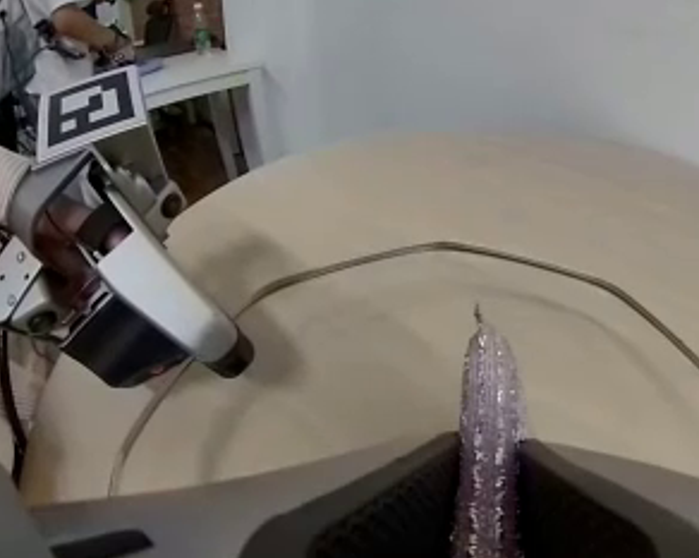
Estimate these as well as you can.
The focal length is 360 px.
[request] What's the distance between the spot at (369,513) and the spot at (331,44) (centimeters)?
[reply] Looks like 146.6cm.
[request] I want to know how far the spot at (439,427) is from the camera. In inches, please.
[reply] It's 8.7in away.
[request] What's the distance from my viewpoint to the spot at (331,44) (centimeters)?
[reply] About 123.0cm from the camera.
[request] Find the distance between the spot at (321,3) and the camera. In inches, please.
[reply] Maybe 46.5in.
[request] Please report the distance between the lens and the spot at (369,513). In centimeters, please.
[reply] Roughly 7.5cm from the viewpoint.
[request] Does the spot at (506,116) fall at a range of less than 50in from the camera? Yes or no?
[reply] Yes.
